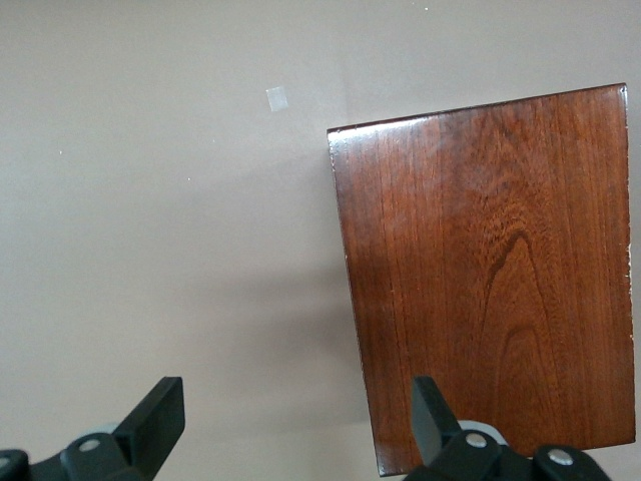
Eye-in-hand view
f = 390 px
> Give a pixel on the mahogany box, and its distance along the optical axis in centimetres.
[491, 271], 34.9 centimeters
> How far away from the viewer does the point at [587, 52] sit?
Roughly 51.5 centimeters.
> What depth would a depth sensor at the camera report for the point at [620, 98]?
It's about 32.5 centimeters away.
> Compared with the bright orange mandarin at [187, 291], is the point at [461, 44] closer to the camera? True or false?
The camera can't see the bright orange mandarin from here.
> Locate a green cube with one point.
I can't spot any green cube.
